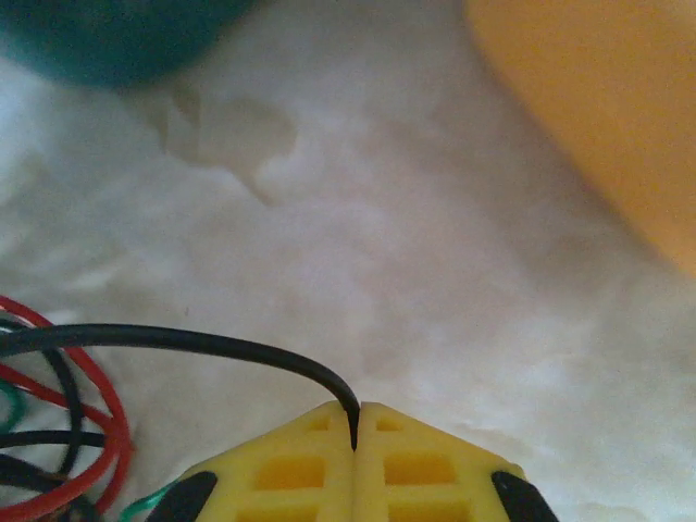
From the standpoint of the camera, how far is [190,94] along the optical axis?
0.409 ft

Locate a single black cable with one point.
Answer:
(196, 346)

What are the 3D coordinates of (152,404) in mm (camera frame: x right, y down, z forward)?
(-53, 38, 115)

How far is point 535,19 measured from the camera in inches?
5.00

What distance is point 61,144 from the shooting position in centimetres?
12.2

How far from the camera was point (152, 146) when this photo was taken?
12.3cm

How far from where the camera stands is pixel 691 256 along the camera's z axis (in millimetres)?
120

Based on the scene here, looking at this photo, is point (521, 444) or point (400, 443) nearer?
point (400, 443)

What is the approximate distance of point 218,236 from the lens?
0.121 m

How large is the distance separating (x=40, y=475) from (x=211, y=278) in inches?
2.55

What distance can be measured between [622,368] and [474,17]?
0.110 m

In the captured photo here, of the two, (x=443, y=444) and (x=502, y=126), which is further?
(x=502, y=126)

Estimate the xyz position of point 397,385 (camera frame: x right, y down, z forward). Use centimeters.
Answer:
(1.4, 3.3, 11.8)

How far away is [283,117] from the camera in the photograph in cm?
12.5

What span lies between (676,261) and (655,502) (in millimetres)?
67

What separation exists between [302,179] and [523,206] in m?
0.064

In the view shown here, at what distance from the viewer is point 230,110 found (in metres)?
0.125
